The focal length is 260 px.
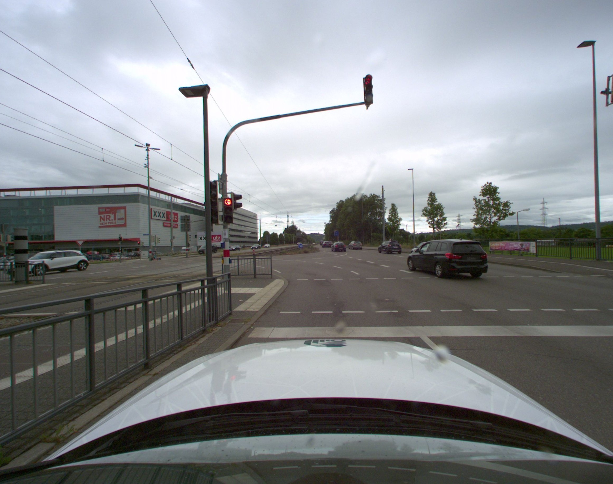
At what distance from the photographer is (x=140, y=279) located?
12.2 m

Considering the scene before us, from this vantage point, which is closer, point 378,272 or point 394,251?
point 378,272

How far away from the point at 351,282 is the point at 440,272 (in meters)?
3.87

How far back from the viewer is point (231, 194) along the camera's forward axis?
846cm

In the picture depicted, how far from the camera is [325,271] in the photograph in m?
13.7

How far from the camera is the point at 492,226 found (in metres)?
23.2

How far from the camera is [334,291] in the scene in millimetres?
8119

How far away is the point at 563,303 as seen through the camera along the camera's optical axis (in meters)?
5.73

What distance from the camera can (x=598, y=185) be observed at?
43.6ft

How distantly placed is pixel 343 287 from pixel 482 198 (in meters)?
22.6

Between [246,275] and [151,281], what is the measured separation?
4.16m

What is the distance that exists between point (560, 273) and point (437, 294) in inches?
326

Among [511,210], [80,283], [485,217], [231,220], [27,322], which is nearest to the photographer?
[27,322]

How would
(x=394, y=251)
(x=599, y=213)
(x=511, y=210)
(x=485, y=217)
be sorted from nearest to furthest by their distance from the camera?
(x=599, y=213) → (x=511, y=210) → (x=485, y=217) → (x=394, y=251)

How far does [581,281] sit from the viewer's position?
338 inches

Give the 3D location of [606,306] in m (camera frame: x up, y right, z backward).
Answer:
(-1.44, 6.77, -5.36)

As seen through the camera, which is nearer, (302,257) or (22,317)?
(22,317)

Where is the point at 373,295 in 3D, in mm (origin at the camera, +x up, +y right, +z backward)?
(-1536, 1937, -7245)

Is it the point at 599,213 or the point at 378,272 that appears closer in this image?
the point at 378,272

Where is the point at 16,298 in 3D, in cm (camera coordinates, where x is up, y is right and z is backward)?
(-177, -921, -872)

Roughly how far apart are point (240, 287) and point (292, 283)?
75.9 inches

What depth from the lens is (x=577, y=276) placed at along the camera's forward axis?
9800mm

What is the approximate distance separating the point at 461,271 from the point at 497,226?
18371 millimetres
